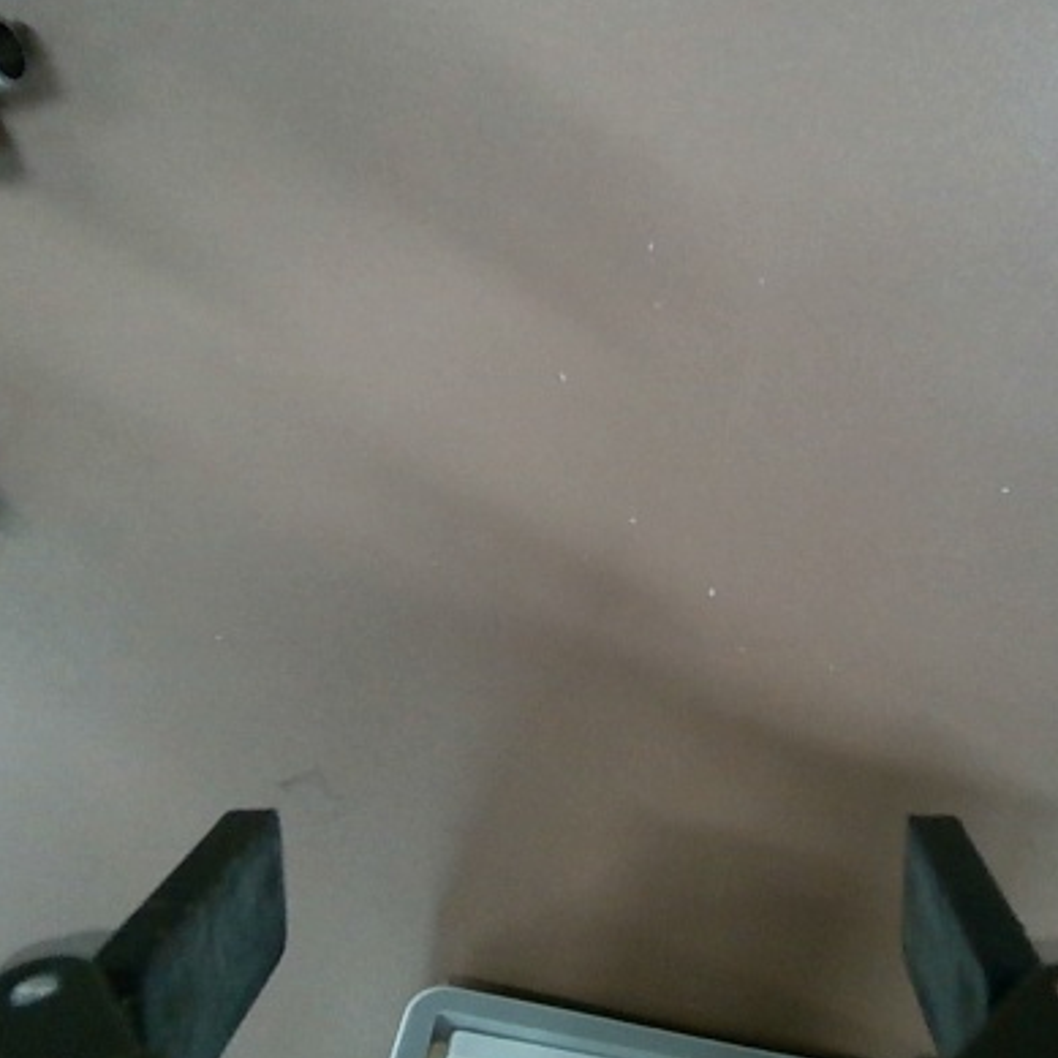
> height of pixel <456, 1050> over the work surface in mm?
Relative to the work surface, the height of pixel <456, 1050> is 29 millimeters.
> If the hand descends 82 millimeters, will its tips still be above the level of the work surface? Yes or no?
yes
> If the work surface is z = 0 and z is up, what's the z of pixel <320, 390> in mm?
Relative to the work surface, the height of pixel <320, 390> is 0 millimeters.
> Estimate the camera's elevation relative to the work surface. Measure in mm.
The lens's height over the work surface is 284 millimeters.
